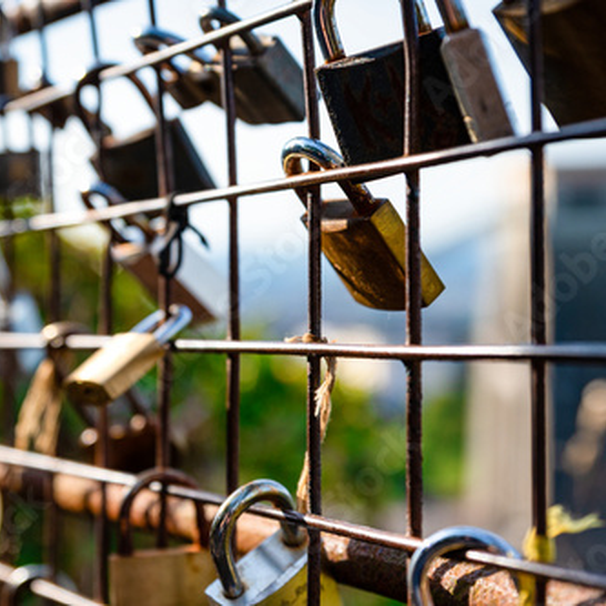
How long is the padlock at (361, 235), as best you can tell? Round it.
3 inches
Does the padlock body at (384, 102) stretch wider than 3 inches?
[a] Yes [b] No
[b]
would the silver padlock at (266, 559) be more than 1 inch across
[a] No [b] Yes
[b]
